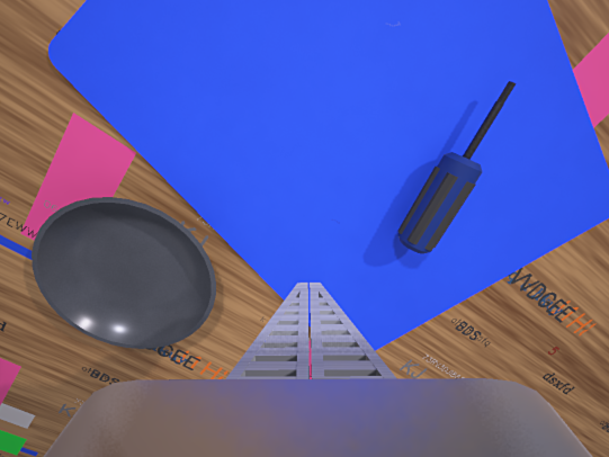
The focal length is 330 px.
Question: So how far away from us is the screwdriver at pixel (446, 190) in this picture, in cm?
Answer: 17.6 cm

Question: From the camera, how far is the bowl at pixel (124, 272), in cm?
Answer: 21.1 cm

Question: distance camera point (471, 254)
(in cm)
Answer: 21.8 cm

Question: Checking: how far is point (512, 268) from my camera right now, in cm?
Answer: 22.4 cm

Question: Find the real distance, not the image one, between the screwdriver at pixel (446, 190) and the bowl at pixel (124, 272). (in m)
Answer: 0.200 m

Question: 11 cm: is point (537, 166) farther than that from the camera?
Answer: yes

